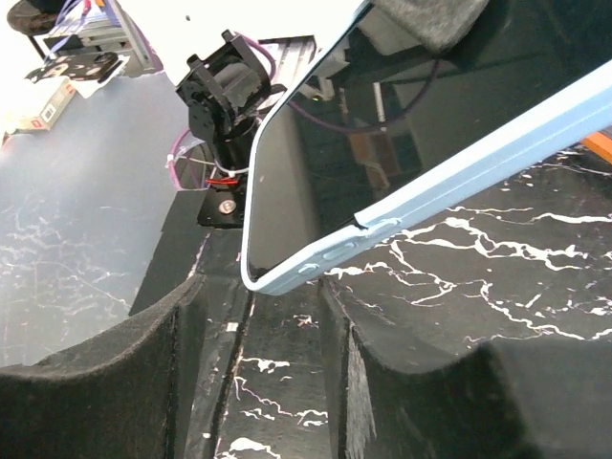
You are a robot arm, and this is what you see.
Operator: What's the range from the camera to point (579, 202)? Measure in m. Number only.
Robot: 0.40
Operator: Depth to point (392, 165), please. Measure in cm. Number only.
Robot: 9
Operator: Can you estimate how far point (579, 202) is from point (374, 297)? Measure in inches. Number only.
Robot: 8
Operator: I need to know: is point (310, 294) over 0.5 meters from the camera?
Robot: No.
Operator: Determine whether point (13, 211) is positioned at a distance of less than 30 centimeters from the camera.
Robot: No.
